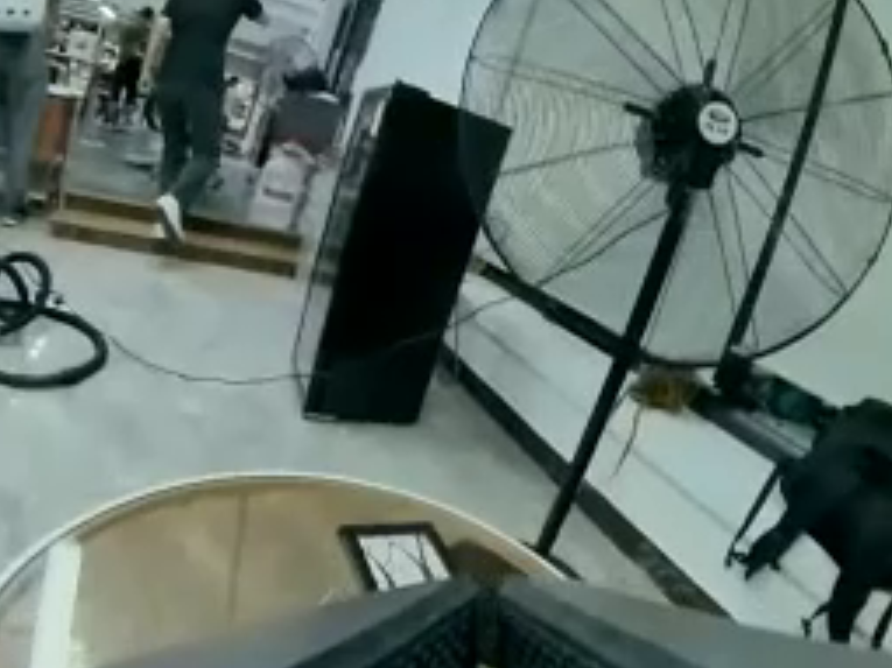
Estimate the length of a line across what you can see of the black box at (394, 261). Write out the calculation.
Actual span ≈ 46.0 cm
Opposite edges: (333, 243), (460, 282)
Span in pixels = √((460 - 333)² + (282 - 243)²) = 133 px
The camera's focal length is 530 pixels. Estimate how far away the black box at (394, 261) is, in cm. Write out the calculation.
Distance = focal length × actual span / span in pixels = 530 × 46.0 / 133 = 183.3 cm
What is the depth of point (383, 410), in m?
1.927
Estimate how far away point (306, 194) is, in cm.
408.5
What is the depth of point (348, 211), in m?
1.687
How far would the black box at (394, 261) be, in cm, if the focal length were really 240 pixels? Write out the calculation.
Distance = focal length × actual span / span in pixels = 240 × 46.0 / 133 = 83.0 cm
